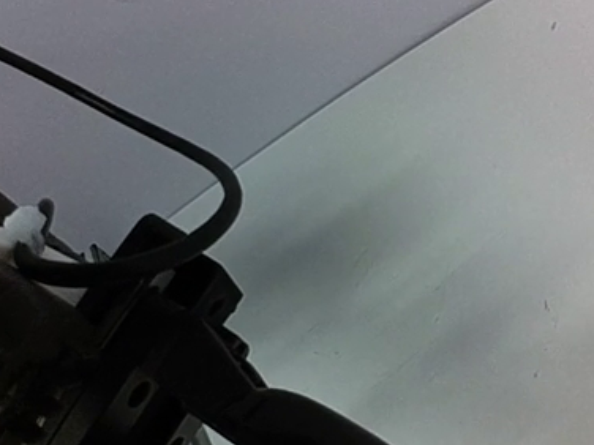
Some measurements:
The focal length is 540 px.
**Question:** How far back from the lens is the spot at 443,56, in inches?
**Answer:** I'd say 22 in.

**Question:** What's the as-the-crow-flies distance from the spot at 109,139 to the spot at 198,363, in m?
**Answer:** Just about 0.40 m.

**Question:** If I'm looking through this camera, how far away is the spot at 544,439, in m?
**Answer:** I'd say 0.31 m.

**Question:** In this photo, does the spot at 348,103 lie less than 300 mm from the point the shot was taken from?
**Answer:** No.

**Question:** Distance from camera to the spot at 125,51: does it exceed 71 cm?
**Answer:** No.

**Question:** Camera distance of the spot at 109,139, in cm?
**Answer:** Its depth is about 49 cm.

